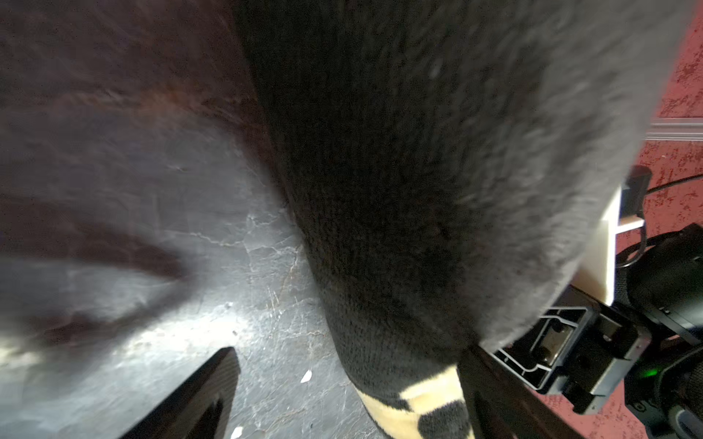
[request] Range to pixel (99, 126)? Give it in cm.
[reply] ~7.6 centimeters
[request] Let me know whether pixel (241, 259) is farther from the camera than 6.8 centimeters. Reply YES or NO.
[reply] YES
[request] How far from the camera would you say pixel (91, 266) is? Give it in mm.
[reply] ~82 millimeters
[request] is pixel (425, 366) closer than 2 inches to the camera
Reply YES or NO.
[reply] NO
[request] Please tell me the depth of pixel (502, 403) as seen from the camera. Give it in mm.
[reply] ~70 millimeters
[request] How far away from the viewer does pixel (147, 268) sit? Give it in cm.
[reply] ~9.3 centimeters
